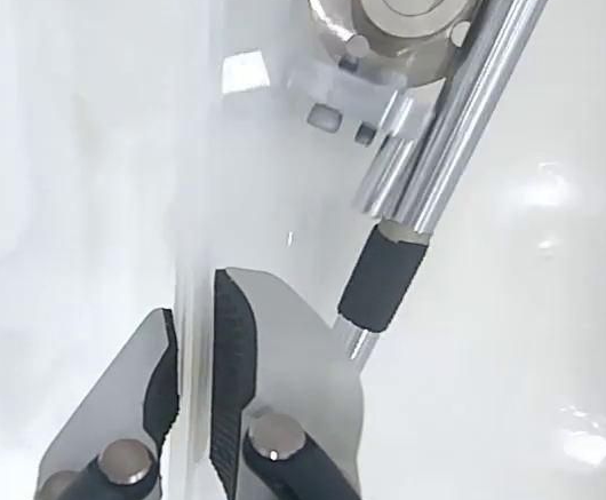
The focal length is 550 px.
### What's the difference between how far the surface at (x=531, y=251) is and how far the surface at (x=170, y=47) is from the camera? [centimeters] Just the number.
3.0

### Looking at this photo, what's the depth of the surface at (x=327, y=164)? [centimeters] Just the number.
20.2

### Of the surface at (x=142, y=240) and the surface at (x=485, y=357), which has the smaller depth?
surface at (x=142, y=240)

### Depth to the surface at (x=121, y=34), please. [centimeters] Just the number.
17.9

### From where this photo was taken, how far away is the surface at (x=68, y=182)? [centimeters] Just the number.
18.8

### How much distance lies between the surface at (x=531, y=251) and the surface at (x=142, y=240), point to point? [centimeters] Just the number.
14.4

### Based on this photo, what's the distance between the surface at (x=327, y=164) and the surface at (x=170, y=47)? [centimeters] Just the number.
6.8

